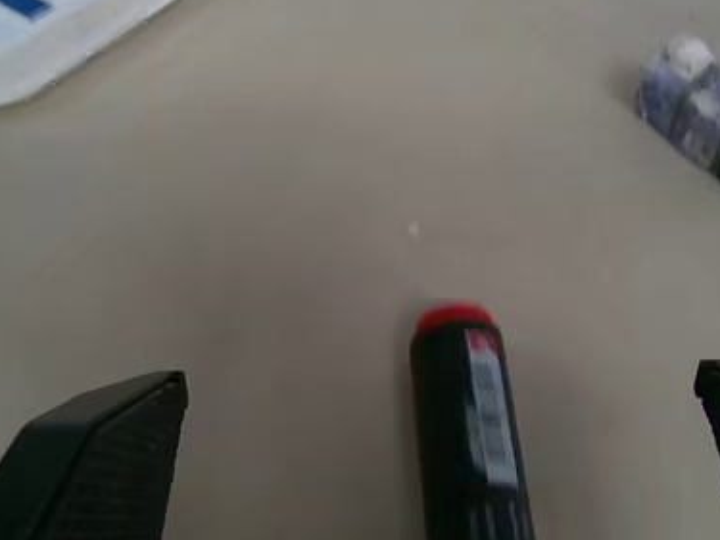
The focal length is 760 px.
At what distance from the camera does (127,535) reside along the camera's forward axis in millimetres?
78

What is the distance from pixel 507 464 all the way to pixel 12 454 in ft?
0.295

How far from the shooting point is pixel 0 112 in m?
0.206

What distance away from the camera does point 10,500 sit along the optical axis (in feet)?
0.210

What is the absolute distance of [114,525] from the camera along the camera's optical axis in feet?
0.246

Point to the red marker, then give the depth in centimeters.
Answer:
(479, 500), 13.1 centimeters

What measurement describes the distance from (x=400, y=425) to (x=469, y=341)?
2.2cm

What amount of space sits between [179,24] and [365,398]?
0.452ft

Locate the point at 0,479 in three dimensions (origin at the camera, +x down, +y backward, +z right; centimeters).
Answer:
(1.9, -6.7, -3.2)

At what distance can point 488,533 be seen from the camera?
5.00 inches

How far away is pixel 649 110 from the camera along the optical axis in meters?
0.209

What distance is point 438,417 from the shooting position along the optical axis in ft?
0.472

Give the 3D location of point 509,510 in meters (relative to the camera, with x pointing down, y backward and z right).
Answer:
(0.042, -0.130, 0.026)

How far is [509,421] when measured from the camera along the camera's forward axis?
0.466ft
